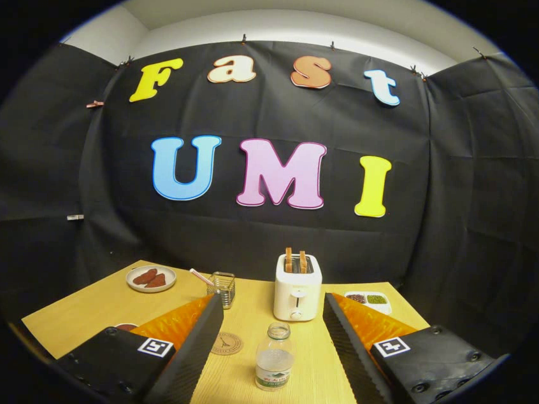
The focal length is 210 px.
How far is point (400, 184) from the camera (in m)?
0.82
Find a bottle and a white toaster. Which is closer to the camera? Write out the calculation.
Bottle: pixel (274, 351), depth ≈ 22.9 cm
White toaster: pixel (296, 297), depth ≈ 49.1 cm
Comparison: 22.9 < 49.1
Closer: bottle
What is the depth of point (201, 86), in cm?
74.5
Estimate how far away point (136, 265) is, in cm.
80.0
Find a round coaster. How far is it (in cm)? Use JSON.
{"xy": [229, 343], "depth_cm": 39.3}
